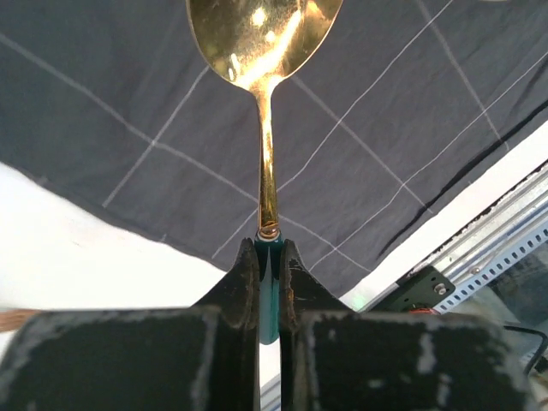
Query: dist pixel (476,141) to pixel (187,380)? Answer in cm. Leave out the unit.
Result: 32.8
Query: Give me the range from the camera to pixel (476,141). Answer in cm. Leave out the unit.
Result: 29.2
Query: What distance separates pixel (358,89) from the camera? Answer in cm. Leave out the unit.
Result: 23.4
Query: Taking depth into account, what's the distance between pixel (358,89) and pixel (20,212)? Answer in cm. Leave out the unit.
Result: 24.8
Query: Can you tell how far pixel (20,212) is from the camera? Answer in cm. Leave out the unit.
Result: 22.4
